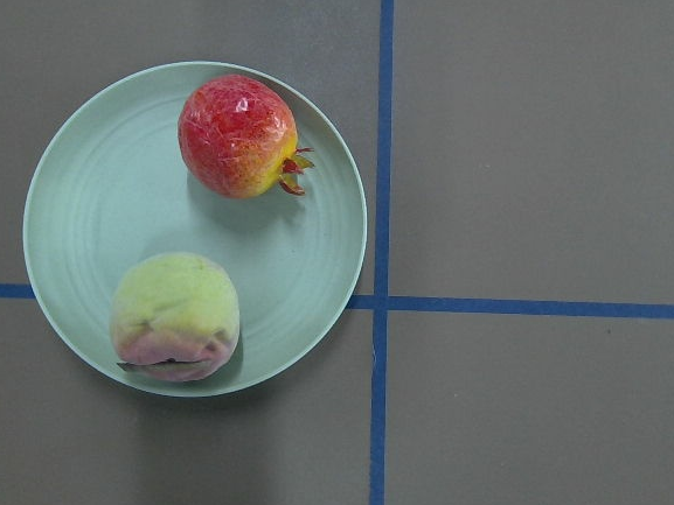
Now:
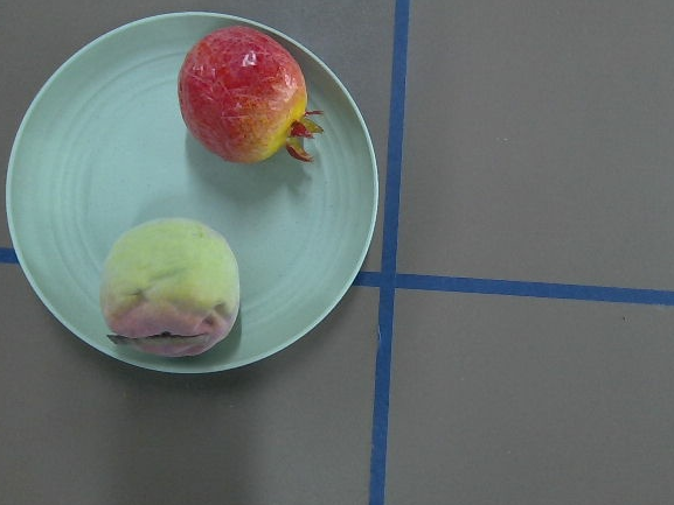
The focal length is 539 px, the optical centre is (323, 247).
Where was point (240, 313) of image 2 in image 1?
[241, 338]
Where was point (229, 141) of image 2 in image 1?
[226, 180]
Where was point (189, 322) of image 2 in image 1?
[192, 349]
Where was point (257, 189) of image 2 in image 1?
[255, 221]
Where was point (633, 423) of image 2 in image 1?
[623, 434]
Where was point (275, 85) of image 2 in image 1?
[265, 128]
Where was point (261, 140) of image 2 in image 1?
[254, 178]
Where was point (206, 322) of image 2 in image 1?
[207, 348]
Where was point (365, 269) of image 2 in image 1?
[358, 293]
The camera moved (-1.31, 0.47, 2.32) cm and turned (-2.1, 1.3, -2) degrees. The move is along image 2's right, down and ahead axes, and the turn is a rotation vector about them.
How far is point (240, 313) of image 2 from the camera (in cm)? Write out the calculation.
In image 1: (241, 338)
Lens distortion: small
Corrected for the turn = (241, 338) rotated by (2.1, -1.3, 2) degrees = (226, 315)
Disparity in x = 226 − 240 = -14 px
Pixels from centre = 226 − 323 = -97 px
Depth = (focal length × move right − pixels from centre × move ahead) ÷ disparity = (539 × (-1.31) − (-97) × 2.32) ÷ (-14) = (-706.09 − (-225.04)) ÷ (-14) = -481.05 ÷ (-14) = 34.4 cm
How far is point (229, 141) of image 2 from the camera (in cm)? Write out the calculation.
In image 1: (226, 180)
Lens distortion: small
Corrected for the turn = (226, 180) rotated by (2.1, -1.3, 2) degrees = (216, 156)
Disparity in y = 156 − 141 = 15 px
Pixels from centre = 156 − 247 = -91 px
Depth = (focal length × move down − pixels from centre × move ahead) ÷ disparity = (539 × 0.47 − (-91) × 2.32) ÷ 15 = (253.33 − (-211.12)) ÷ 15 = 464.45 ÷ 15 = 31.0 cm
